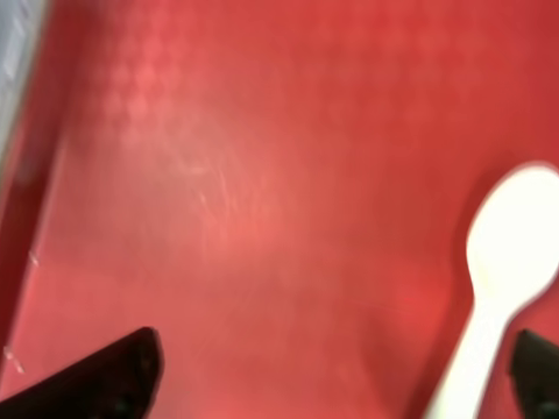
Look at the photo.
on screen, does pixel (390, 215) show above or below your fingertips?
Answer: Above.
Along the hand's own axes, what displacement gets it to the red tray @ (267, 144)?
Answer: Left 1.3 inches; up 0.9 inches; forward 4.3 inches.
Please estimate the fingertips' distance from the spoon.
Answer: ~3.5 inches.
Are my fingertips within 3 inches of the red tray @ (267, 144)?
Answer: No.
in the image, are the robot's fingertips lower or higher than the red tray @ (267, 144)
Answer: Lower.
